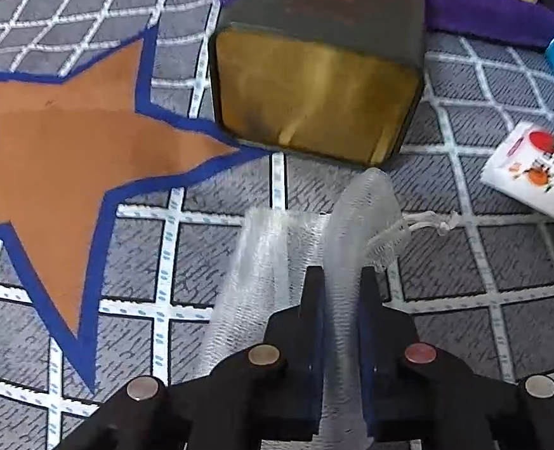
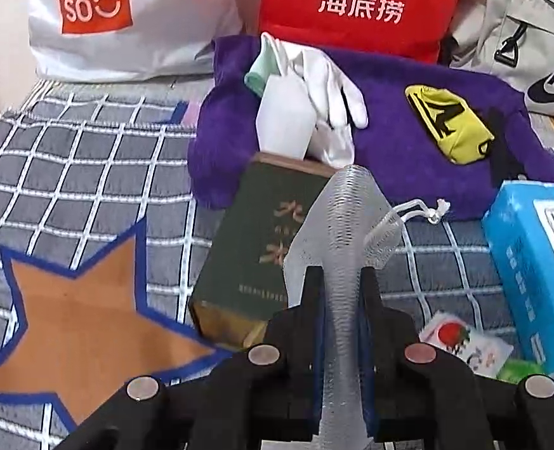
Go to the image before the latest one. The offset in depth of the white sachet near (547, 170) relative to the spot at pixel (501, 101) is -5.1 cm.
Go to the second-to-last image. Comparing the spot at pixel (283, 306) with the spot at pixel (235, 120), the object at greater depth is the spot at pixel (235, 120).
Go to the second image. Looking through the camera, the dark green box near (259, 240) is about 21.9 cm away.
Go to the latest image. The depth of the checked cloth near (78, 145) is 33.3 cm.
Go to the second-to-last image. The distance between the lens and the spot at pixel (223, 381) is 7.1 cm.
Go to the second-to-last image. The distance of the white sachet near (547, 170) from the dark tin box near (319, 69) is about 12.1 cm.
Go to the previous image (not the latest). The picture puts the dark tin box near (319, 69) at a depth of 12.8 cm.
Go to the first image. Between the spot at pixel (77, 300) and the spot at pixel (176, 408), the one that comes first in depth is the spot at pixel (176, 408).
